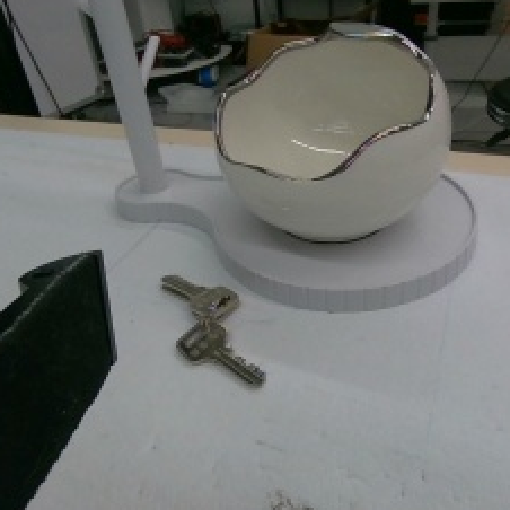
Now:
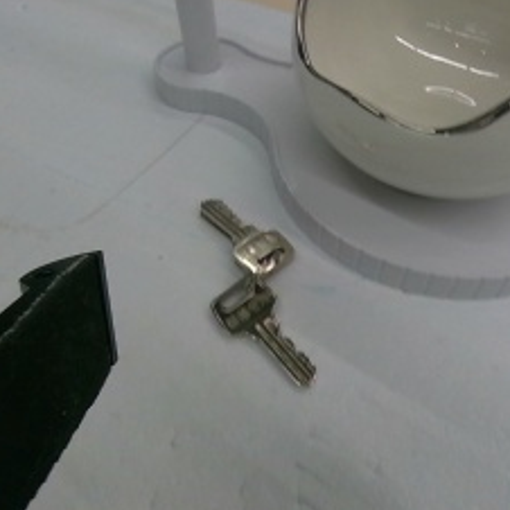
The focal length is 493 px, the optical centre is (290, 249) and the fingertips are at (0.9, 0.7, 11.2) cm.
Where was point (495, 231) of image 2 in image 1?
[390, 253]
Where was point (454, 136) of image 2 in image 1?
[330, 179]
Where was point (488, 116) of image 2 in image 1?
[347, 160]
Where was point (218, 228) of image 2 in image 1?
[176, 292]
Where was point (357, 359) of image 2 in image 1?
[298, 362]
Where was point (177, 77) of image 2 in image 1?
[134, 198]
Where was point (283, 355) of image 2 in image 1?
[237, 367]
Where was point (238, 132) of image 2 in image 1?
[186, 230]
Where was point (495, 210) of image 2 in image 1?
[388, 241]
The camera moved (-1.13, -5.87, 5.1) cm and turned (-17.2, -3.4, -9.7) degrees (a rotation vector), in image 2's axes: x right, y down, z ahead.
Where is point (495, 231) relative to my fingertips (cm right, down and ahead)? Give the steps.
Match in image 1: (390, 253)
Lens distortion: small
With the camera's turn undone = (390, 253) rotated by (17.2, 3.4, 9.7) degrees = (436, 121)
Shift in y = 121 - 231 = -110 px
Pixels from centre = 121 - 249 = -128 px
Depth = (focal length * move down - pixels from centre * move ahead) / shift = (493 * (-5.87) - (-128) * 5.1) / (-110) = (-2893.91 - (-652.8)) / (-110) = -2241.11 / (-110) = 20.4 cm
Right of the camera = (x - centre x) * depth / focal length = (495 - 290) * 20.4 / 493 = 8.5 cm
Down from the camera = (y - centre y) * depth / focal length = (231 - 249) * 20.4 / 493 = -0.7 cm
From the fingertips = (right, down, depth) - fingertips = (8.5, -0.7, 20.4) - (0.9, 0.7, 11.2) = (7.6, -1.4, 9.2) cm
Between the fingers? no
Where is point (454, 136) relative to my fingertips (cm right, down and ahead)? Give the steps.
Match in image 1: (330, 179)
Lens distortion: small
With the camera's turn undone = (330, 179) rotated by (17.2, 3.4, 9.7) degrees = (391, 27)
Shift in y = 27 - 136 = -109 px
Pixels from centre = 27 - 249 = -222 px
Depth = (focal length * move down - pixels from centre * move ahead) / shift = (493 * (-5.87) - (-222) * 5.1) / (-109) = (-2893.91 - (-1132.2)) / (-109) = -1761.71 / (-109) = 16.2 cm
Right of the camera = (x - centre x) * depth / focal length = (454 - 290) * 16.2 / 493 = 5.4 cm
Down from the camera = (y - centre y) * depth / focal length = (136 - 249) * 16.2 / 493 = -3.7 cm
From the fingertips = (right, down, depth) - fingertips = (5.4, -3.7, 16.2) - (0.9, 0.7, 11.2) = (4.5, -4.4, 5.0) cm
Between the fingers? no
